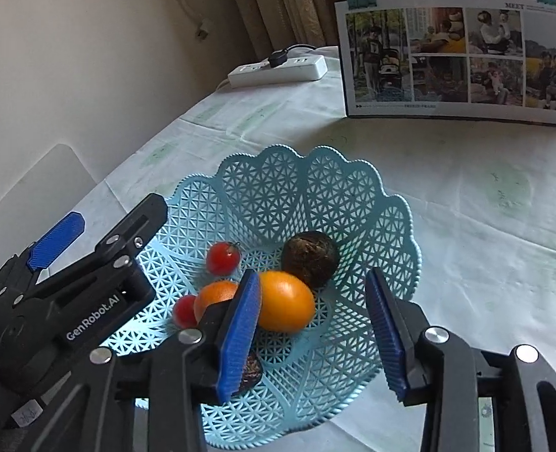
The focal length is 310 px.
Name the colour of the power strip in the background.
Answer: The power strip is white.
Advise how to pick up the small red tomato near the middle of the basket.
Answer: Close the fingers gently around its sides and lift it slowly so that its soft skin isn't crushed.
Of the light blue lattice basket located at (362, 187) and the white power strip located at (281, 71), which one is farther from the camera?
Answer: white power strip
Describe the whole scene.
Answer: A scalloped lattice basket holding several round fruits or vegetables sits on a pale covered surface, with a black gripper reaching over it. Behind it are a power strip with a plug in it and an upright panel showing a grid of photos.
